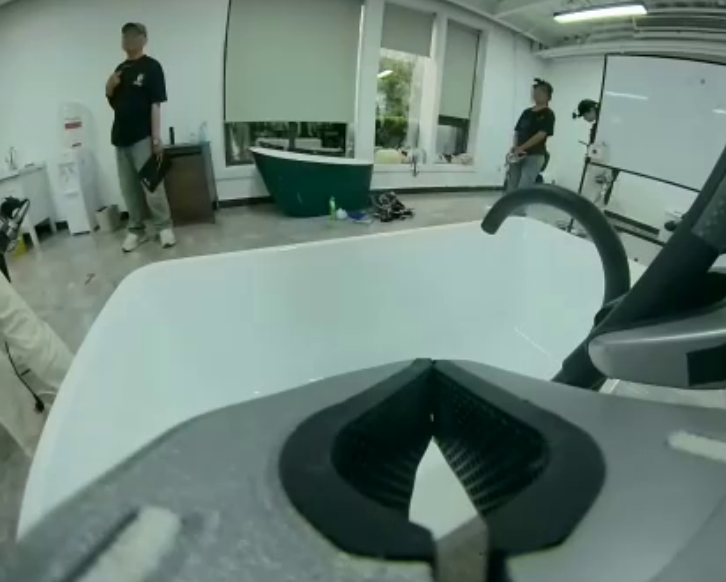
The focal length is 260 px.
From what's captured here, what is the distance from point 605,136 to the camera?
3.868 feet

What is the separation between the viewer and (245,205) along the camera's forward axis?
2896 mm

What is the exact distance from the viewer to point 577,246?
77.6 centimetres

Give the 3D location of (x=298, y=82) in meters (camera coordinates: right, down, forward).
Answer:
(-0.830, -2.227, 2.436)

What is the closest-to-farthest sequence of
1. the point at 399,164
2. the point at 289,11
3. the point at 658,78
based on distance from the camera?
the point at 658,78
the point at 289,11
the point at 399,164

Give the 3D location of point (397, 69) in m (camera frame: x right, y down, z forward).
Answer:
(0.298, -2.730, 2.617)

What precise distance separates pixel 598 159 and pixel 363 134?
2555 mm

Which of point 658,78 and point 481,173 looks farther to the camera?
point 481,173

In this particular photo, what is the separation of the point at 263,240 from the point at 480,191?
130.94 inches

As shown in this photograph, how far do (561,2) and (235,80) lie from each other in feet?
12.173

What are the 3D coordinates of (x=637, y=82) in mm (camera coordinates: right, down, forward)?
(1758, -1333, 814)

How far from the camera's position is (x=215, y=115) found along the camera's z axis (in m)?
2.366

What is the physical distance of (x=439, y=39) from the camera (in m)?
2.360

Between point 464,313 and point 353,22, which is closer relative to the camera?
point 464,313

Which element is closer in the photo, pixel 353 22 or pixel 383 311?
pixel 383 311

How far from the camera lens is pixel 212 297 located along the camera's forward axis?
740 millimetres

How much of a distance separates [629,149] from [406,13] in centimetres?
298.9

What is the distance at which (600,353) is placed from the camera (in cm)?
10.6

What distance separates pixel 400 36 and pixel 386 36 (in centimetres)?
19.4

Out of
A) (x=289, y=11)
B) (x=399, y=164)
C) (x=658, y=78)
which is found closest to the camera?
(x=658, y=78)

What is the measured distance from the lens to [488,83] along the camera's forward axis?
2.829 m

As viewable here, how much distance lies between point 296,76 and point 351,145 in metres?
1.032

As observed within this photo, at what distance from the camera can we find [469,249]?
3.079ft
